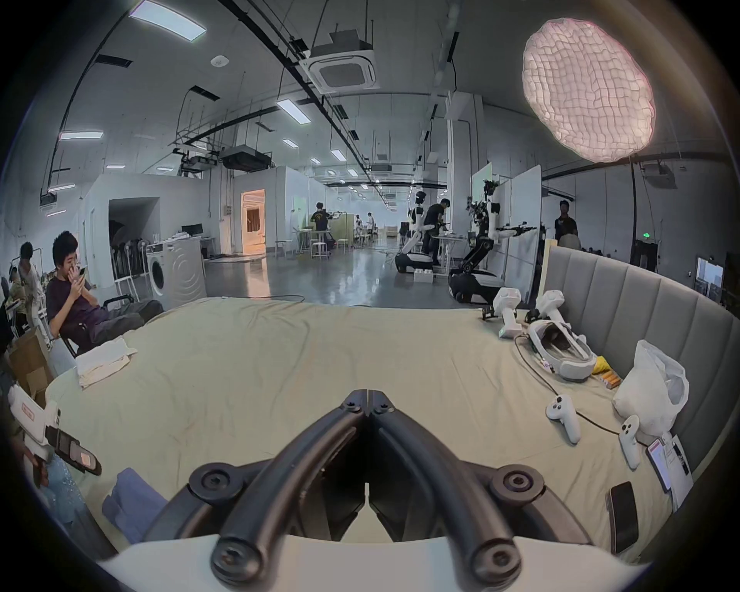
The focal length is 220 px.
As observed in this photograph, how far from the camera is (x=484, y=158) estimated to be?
464.5 centimetres

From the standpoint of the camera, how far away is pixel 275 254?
6.17m

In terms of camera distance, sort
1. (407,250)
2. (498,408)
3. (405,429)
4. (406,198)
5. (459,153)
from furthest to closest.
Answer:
(406,198), (459,153), (407,250), (498,408), (405,429)

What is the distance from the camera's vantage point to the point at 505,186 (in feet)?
9.24

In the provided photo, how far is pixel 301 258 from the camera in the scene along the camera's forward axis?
18.588 ft

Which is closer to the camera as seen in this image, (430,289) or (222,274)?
(430,289)

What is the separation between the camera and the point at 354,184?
21.710 ft

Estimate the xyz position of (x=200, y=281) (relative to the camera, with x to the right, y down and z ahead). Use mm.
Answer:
(-2120, -186, 2203)

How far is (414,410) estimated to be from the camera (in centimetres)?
42.1

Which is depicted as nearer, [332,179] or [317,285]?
[317,285]

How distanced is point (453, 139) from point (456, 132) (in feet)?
0.81

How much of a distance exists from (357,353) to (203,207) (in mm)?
8159

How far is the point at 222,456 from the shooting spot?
261 mm

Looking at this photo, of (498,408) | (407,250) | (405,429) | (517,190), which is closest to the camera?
(405,429)

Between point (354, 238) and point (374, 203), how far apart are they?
4.489 feet

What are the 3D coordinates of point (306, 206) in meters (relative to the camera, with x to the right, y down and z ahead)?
(-2.194, -3.107, 6.989)

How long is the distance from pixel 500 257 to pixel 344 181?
18.688 feet

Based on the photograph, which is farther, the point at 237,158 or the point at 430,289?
the point at 237,158

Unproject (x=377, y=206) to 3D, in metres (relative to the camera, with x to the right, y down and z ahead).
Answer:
(0.234, -2.923, 6.760)

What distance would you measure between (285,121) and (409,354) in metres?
7.51

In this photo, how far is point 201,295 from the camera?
2.24 metres

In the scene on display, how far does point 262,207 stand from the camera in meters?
6.48

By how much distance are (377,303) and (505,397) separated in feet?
7.08
